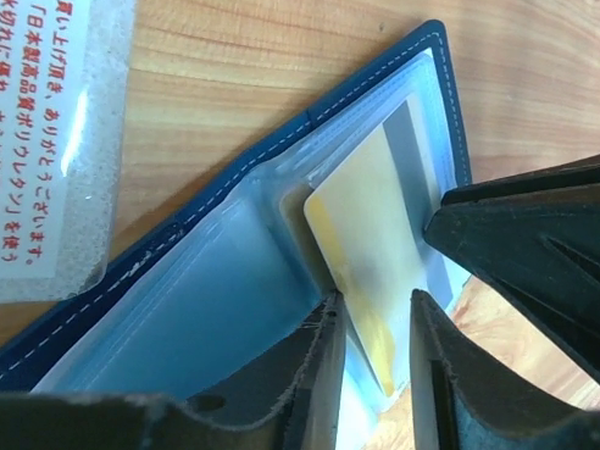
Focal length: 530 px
Relative to pixel (462, 144), pixel (571, 29) is further back by 5 centimetres.
Pixel (194, 225) sits 12 centimetres from the camera.
From the camera's viewpoint, the closer of pixel (93, 5) and pixel (403, 229) is pixel (93, 5).
From pixel (84, 76) to pixel (403, 229) it is 10 centimetres.
distance from pixel (93, 5) to pixel (194, 225) is roughly 6 centimetres
Relative to the camera, pixel (368, 403) sits at a depth of 17 centimetres.
